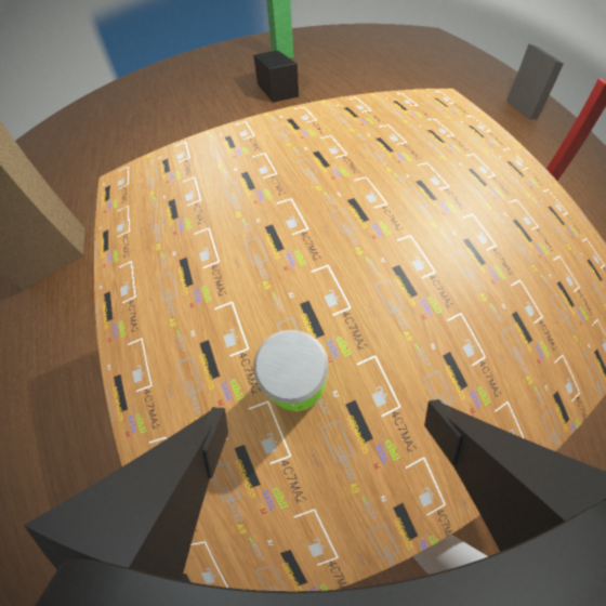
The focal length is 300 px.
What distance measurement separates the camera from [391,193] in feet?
1.71

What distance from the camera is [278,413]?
370 mm

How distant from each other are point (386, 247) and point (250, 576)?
0.53 m

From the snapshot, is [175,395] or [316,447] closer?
[316,447]

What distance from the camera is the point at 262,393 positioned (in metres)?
0.38

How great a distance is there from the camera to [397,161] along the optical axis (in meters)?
0.56

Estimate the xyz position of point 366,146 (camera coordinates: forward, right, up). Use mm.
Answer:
(583, 136, 336)

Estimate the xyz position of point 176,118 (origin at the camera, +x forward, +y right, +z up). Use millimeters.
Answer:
(1997, -1023, 1497)

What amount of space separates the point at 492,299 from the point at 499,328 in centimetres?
5.1

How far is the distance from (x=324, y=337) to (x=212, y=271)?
20.3 centimetres

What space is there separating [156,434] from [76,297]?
143.9 centimetres

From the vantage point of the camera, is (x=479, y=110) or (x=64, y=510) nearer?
(x=64, y=510)

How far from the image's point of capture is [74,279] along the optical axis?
54.43 inches

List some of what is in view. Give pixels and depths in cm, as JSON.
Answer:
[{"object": "can", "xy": [291, 369], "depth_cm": 28.4}]

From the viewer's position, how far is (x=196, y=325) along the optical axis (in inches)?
16.73

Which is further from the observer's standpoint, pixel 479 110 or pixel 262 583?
pixel 479 110

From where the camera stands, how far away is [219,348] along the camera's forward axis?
0.41 metres

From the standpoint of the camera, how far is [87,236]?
1511 millimetres
